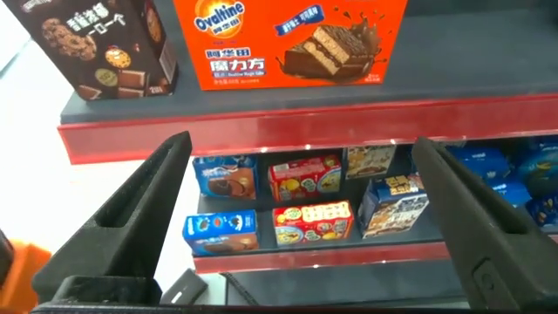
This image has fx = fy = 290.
Please report the distance between the lens and the orange box at (x=288, y=44). Report lengths in mm. Format: JSON

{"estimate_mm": 232}

Of the point at (x=285, y=205) and the point at (x=545, y=66), which is a longer way from the camera? Format: JSON

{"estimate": "point at (x=285, y=205)"}

Depth of the point at (x=443, y=155) from the viewer? Report lengths in mm. Format: JSON

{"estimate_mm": 107}

Which of these two is further from the camera: the point at (x=547, y=169), the point at (x=323, y=55)? Format: JSON

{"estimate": "point at (x=547, y=169)"}

From this vantage point, how far off is the point at (x=119, y=153)? Report lengths in mm. Format: JSON

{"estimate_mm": 275}

Give me the range from the camera to the point at (x=516, y=112). Report lengths in mm. Format: JSON

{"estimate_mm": 267}

Determine the distance from the point at (x=285, y=205) to the orange box at (x=288, y=44). Report lengths in mm. Format: JSON

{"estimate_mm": 469}

